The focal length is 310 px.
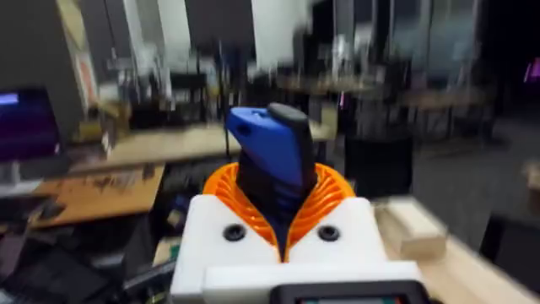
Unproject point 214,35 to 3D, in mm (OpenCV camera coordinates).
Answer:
(-820, -1566, 4293)

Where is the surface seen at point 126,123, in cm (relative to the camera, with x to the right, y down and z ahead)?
(-181.9, -29.4, 380.4)

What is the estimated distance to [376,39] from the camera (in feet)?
15.356

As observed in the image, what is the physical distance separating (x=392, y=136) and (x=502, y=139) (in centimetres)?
390.7

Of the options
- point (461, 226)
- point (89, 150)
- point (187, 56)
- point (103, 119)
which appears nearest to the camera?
point (461, 226)

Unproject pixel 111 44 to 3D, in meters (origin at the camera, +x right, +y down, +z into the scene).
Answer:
(-2.272, -1.449, 4.324)

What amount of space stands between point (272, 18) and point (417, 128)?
9.129ft

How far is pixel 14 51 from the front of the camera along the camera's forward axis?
3215mm

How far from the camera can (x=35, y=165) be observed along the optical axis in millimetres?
2224

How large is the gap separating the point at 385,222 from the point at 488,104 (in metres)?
4.467

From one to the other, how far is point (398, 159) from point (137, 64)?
411.1cm

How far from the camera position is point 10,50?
3191 millimetres

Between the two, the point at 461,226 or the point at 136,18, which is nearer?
the point at 461,226

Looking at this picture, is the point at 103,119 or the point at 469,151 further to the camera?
the point at 469,151

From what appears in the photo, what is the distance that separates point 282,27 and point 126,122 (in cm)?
268.9

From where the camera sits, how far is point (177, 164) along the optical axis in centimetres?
264.0

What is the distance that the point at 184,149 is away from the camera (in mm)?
2859

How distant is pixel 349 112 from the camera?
458.3 centimetres

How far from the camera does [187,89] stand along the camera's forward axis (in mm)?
4519

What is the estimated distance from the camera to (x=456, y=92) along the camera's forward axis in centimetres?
449.5

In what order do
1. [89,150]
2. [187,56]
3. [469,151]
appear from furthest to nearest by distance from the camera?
[187,56], [469,151], [89,150]

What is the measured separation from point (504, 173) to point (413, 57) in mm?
2073

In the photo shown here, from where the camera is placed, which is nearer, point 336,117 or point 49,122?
point 49,122
